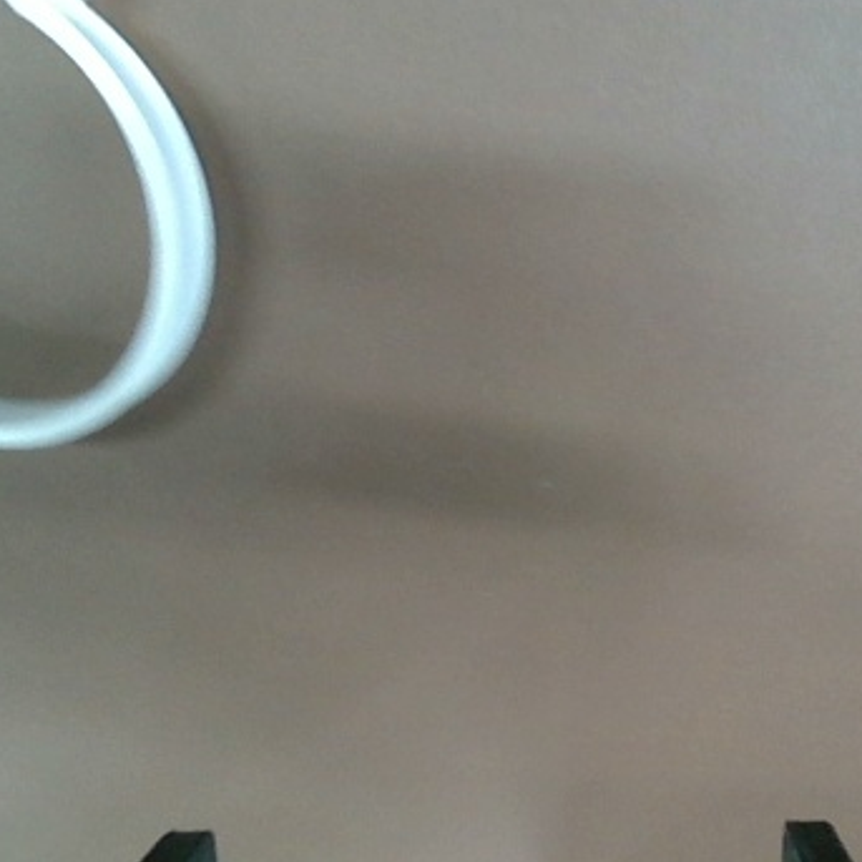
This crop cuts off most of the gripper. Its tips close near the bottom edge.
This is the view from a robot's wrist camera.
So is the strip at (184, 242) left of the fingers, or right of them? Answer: Left, that's it.
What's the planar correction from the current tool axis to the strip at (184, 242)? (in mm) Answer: The gripper should go 115 millimeters to the left and 126 millimeters up.
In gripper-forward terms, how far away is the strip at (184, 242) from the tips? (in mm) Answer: Still 165 millimeters.
